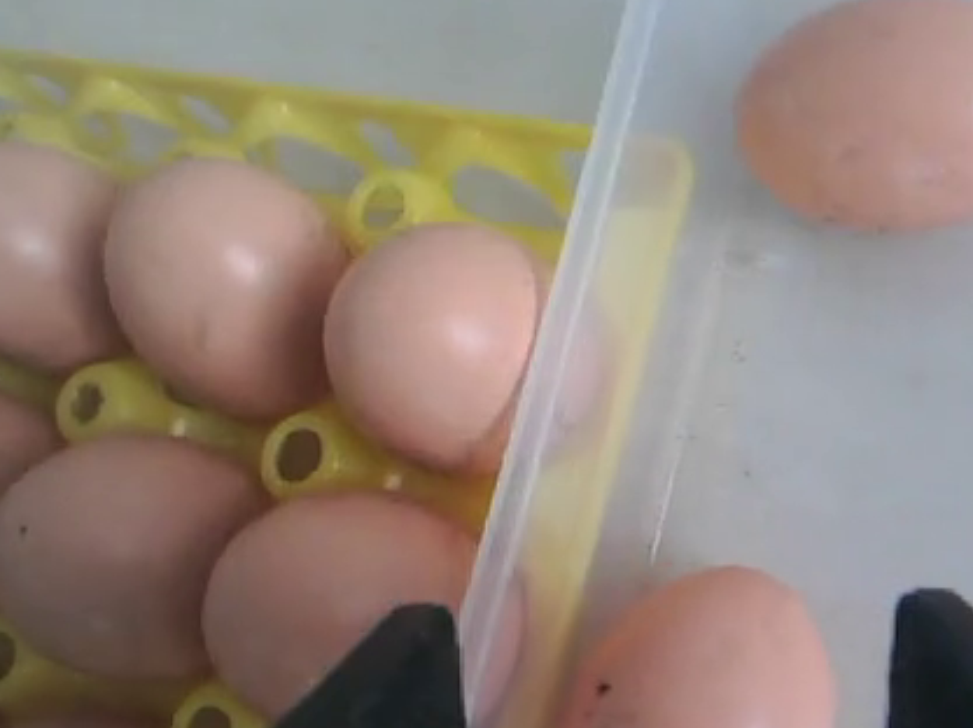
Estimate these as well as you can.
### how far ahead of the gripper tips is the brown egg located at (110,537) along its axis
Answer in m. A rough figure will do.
0.06 meters

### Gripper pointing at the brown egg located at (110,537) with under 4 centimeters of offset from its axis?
no

